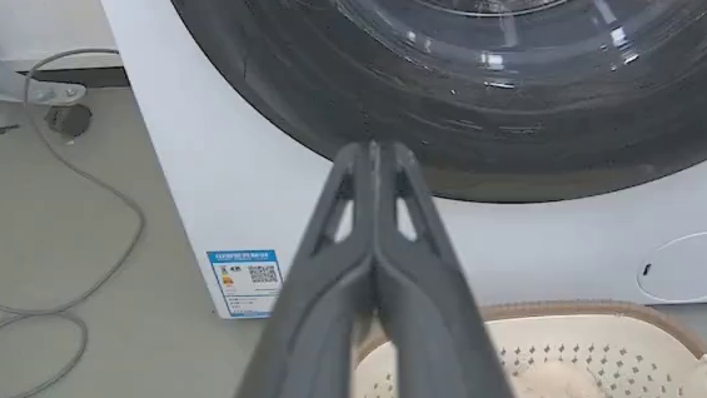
(1) What's the spatial distance between the point at <477, 175> and the point at <215, 39>? Give it in cm. Return JSON.
Solution: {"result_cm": 22.1}
(2) For this image, determine the depth of the point at <6, 379>. Give it in cm. Return JSON.
Solution: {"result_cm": 71.5}
(3) What is the distance between the camera and the point at <477, 175>? Give it in cm. Return JSON.
Solution: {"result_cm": 47.4}
(4) Would you say the point at <44, 299> or the point at <235, 144> is farther from the camera? Return JSON.
Solution: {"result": "point at <44, 299>"}
(5) the point at <595, 354> further than 100 cm from cam
Return JSON.
Solution: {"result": false}
(6) What's the camera depth reading for the point at <215, 39>? Give it in cm. Return JSON.
Solution: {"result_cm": 41.2}
(7) What is the depth value of the point at <477, 23>? Give it in cm. Return JSON.
Solution: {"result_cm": 47.2}
(8) distance from the point at <595, 354> to the point at <6, 379>? Give it in cm. Return JSON.
Solution: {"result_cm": 62.3}
